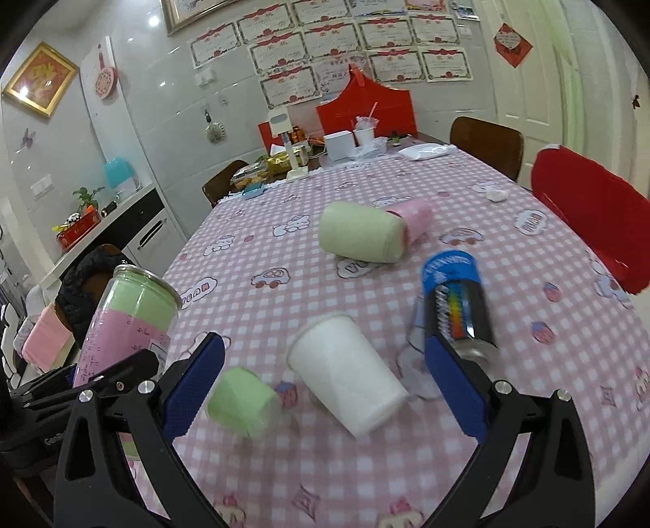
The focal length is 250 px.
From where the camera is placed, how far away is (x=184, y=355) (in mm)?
296

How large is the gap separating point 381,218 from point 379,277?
76mm

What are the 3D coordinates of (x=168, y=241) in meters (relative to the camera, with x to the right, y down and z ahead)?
(-0.962, -0.148, 1.344)

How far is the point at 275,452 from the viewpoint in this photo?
176 millimetres

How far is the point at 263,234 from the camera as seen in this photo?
0.511 metres

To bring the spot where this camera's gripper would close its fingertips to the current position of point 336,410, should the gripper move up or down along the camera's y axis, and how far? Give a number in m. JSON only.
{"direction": "down", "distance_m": 0.071}

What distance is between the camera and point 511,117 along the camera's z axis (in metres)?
1.427

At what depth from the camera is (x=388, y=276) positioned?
31.7 centimetres

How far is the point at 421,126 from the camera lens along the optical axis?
1093 millimetres

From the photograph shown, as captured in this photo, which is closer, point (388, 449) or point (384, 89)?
point (388, 449)

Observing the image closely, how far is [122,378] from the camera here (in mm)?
96

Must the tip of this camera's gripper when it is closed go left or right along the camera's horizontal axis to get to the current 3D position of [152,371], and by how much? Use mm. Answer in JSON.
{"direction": "left", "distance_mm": 109}

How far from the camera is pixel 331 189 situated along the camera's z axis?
2.011 ft

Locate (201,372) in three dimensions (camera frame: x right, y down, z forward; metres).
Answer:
(-0.049, 0.043, 0.086)

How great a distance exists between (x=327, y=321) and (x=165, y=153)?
1515 millimetres

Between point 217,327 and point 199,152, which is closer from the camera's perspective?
point 217,327

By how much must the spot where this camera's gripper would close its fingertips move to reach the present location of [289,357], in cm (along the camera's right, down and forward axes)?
(-2.9, 4.0, 6.9)

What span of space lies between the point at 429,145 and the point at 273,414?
0.783m

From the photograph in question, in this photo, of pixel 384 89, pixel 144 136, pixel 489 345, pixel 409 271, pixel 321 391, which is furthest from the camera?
pixel 144 136

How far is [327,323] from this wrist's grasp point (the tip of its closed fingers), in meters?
0.068

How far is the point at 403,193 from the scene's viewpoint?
1.625 ft

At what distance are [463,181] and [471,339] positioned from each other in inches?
18.01

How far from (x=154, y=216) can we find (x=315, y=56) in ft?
4.127

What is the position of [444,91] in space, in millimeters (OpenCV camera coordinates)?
(625, -896, 959)

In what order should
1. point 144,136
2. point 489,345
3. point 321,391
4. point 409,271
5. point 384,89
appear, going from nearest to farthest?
point 489,345, point 321,391, point 409,271, point 384,89, point 144,136

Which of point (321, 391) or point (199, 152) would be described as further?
point (199, 152)

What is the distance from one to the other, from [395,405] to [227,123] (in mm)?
1376
